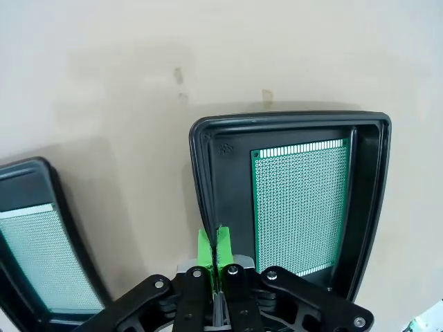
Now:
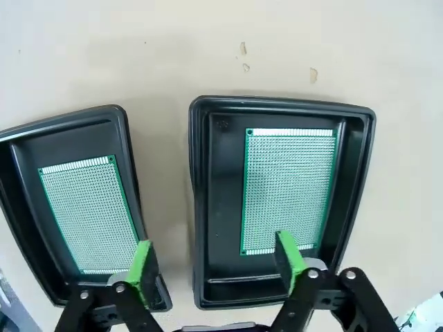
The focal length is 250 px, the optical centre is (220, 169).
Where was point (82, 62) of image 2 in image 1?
[16, 107]
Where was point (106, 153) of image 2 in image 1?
[46, 201]
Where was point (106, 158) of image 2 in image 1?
[50, 205]
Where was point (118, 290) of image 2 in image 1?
on the gripper
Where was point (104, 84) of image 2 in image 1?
[38, 129]
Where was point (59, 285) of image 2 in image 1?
[33, 323]
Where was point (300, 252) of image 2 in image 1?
hidden
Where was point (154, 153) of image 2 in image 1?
[94, 198]
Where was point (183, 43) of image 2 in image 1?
[108, 77]
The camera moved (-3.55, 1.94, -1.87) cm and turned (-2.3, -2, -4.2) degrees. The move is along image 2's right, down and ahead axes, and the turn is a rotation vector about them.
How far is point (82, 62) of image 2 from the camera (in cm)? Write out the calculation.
In image 1: (16, 107)
Lens distortion: too large to triangulate
Estimated depth ≈ 15.5 cm
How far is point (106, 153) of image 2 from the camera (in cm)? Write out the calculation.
In image 1: (46, 201)
Lens distortion: too large to triangulate
Estimated depth ≈ 17.9 cm
